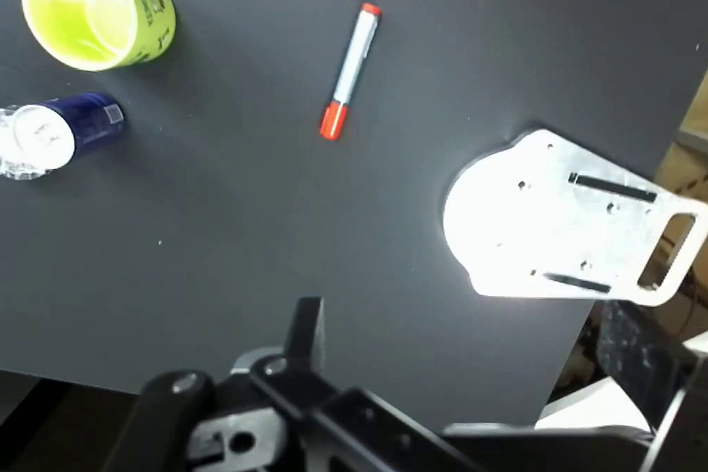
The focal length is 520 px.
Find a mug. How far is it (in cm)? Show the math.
Position in the image: (156, 29)
Edges: (33, 35), (174, 35)
Apparent size = 174 - 33 = 141 px
True size ≈ 11.4 cm
Distance = focal length * true size / apparent size = 520 * 11.4 / 141 = 42.0 cm
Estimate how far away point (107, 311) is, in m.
0.615
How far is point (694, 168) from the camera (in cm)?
136.4
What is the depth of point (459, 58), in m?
0.502
